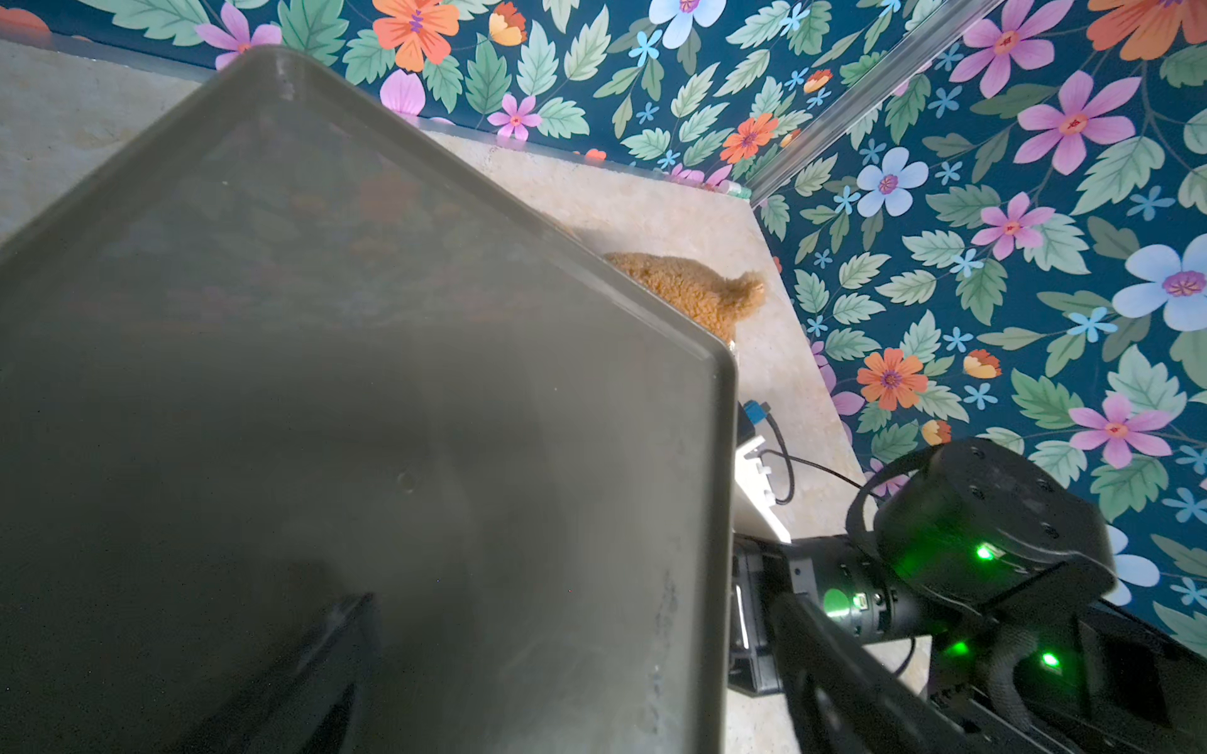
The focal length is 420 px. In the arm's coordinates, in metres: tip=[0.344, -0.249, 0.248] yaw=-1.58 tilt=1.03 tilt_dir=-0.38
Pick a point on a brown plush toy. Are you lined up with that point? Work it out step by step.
Brown plush toy: pixel (714, 300)
Where the gripper would land, going straight down: (536, 615)
Offset right in the image ≈ 0.169 m
Offset up in the image ≈ 0.199 m
Image right, in the arm's axes = (cos(yaw), sin(yaw)) = (cos(-1.58), sin(-1.58)) = (-0.009, -1.000)
Image up, in the arm's axes = (-sin(yaw), cos(yaw)) = (1.000, -0.009)
Move = offset right × image right + offset up × image up = 0.169 × (-0.009, -1.000) + 0.199 × (1.000, -0.009) = (0.197, -0.171) m
Target = tip + move = (0.344, -0.249) + (0.197, -0.171) = (0.541, -0.420) m
Length of the move = √(0.197² + (-0.171)²) = 0.261 m
Lined up (within 0.02 m)? 0.261 ≥ 0.02, so no
